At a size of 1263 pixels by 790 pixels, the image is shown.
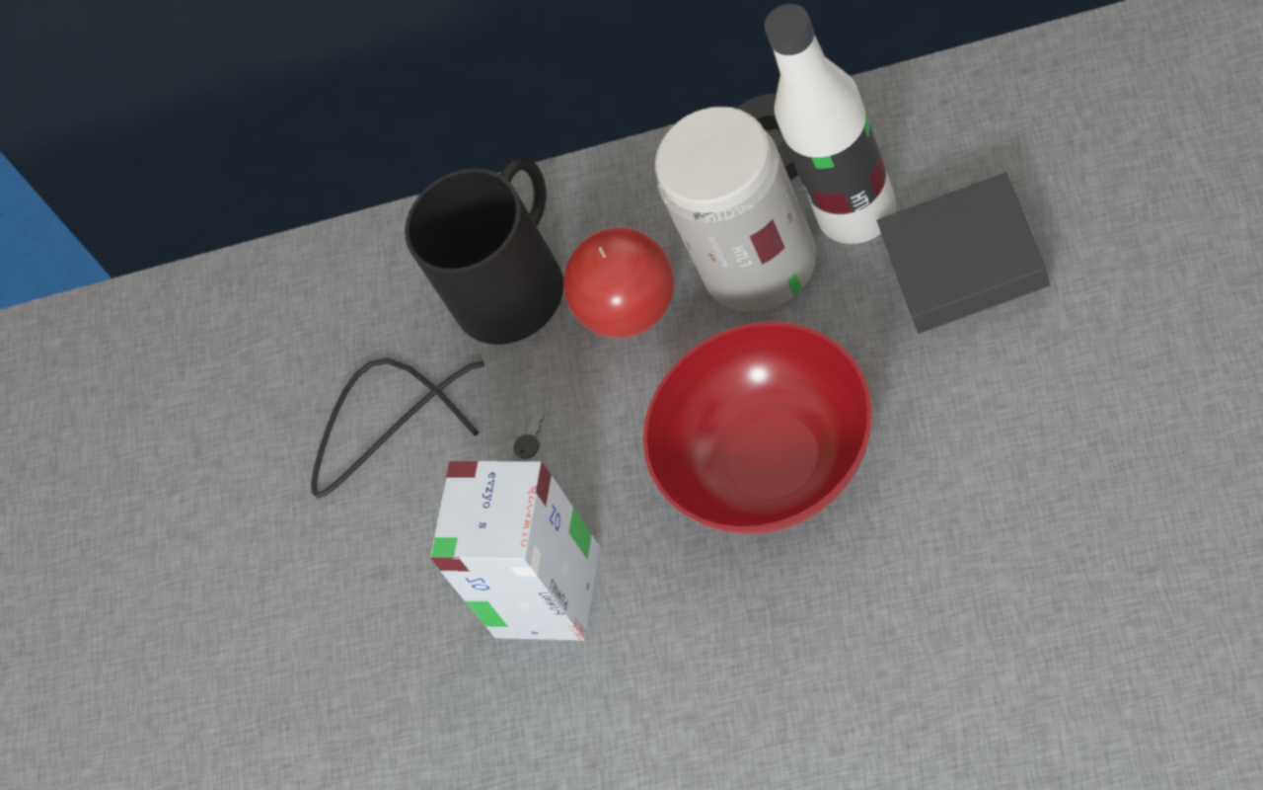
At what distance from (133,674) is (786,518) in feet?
1.668

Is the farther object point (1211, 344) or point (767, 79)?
point (767, 79)

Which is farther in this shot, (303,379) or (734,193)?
(303,379)

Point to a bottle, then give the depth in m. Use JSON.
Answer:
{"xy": [827, 132], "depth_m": 1.715}

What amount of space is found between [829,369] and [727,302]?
0.360 ft

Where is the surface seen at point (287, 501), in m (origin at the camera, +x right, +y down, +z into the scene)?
(-0.257, 0.079, 1.865)

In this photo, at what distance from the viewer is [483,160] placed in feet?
7.904

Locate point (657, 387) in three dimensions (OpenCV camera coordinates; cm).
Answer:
(1.8, -0.5, 175.7)

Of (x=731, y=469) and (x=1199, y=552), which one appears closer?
(x=1199, y=552)

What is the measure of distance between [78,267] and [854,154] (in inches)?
64.68

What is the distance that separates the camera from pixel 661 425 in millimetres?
1759

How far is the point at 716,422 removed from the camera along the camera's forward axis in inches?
70.16

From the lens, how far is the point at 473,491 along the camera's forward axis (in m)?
1.661

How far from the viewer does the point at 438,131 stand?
236.3cm

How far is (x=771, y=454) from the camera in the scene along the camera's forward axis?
5.785ft

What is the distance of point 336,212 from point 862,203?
2.635 ft

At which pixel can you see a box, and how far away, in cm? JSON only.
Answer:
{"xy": [516, 549], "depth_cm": 163.0}

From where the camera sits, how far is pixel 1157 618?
64.10 inches

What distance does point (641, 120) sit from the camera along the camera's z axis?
2.386 meters
